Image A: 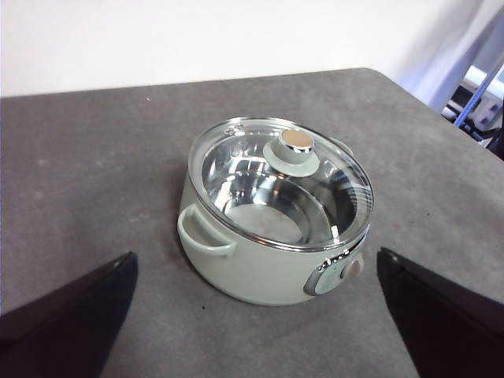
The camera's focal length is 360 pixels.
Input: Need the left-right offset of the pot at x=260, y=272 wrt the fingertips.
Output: right: 3 mm
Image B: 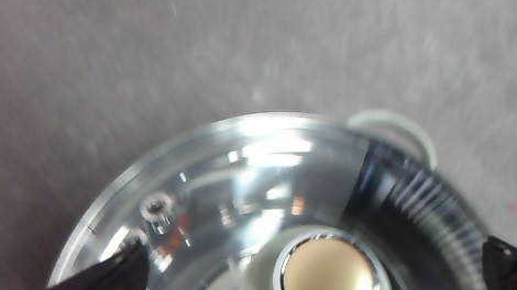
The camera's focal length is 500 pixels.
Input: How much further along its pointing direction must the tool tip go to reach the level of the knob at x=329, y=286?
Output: 63 mm
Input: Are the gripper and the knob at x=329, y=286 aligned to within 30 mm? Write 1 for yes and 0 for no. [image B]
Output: 0
